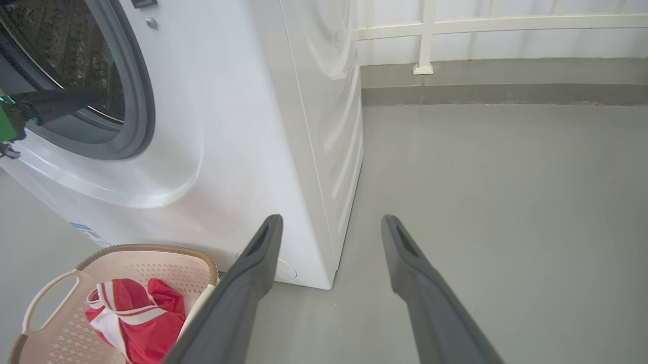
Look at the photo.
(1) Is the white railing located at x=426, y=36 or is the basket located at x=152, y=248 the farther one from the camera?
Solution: white railing
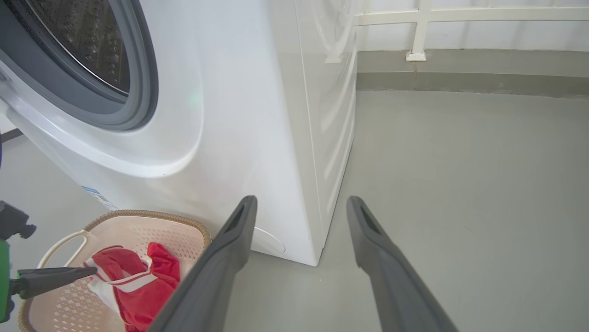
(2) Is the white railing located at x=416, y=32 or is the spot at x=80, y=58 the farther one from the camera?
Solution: white railing located at x=416, y=32
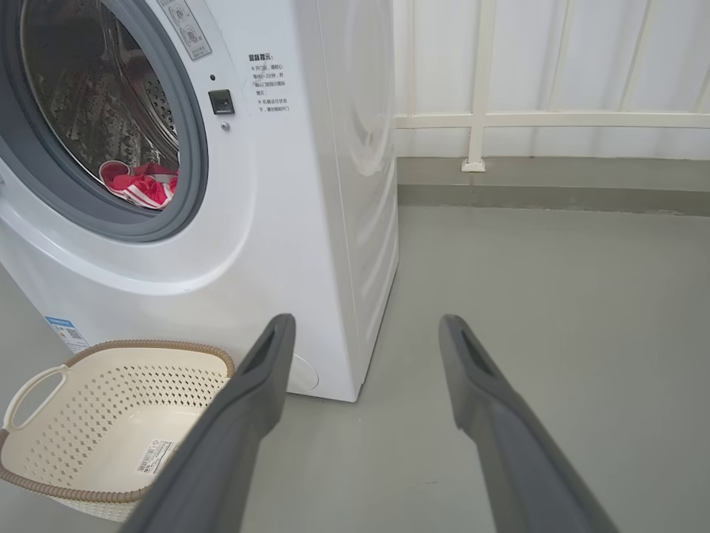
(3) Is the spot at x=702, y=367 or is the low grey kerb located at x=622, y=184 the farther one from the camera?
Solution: low grey kerb located at x=622, y=184
